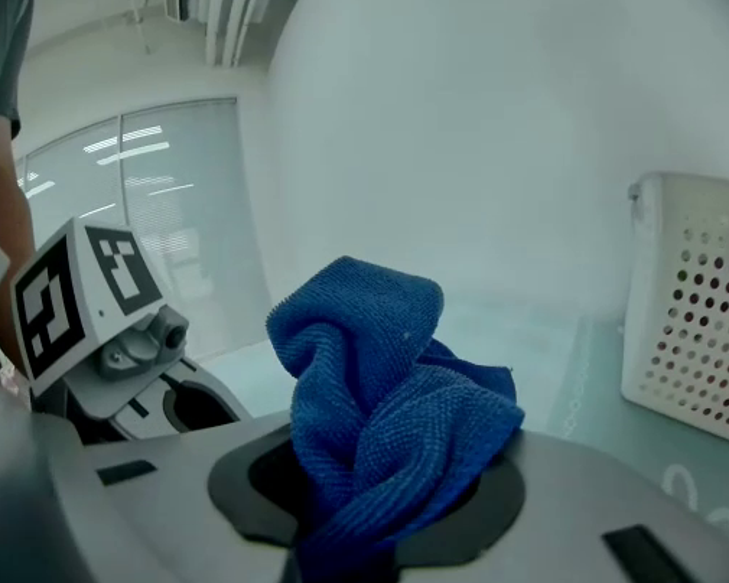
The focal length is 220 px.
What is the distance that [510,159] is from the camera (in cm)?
35.7

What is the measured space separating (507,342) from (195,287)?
2.191m

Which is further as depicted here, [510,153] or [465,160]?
[465,160]

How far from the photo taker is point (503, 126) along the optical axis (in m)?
0.340

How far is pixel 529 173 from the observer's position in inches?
13.25

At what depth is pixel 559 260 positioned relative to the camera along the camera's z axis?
33.4 cm

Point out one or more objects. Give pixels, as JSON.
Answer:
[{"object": "cloth", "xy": [380, 414]}]

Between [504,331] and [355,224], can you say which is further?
[355,224]

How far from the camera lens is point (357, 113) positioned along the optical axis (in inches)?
26.49

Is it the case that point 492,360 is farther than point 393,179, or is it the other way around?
point 393,179

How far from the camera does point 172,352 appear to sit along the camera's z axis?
0.391 feet

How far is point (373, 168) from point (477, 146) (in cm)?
37.8

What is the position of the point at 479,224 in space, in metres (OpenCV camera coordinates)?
(0.269, -0.158, 0.463)

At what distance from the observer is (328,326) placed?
0.263 feet

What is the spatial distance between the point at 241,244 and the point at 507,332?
1.934 metres

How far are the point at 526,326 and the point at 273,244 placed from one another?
1683 mm

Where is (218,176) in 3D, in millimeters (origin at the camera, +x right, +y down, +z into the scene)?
(-1229, -966, 1523)

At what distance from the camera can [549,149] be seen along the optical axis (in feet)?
0.941
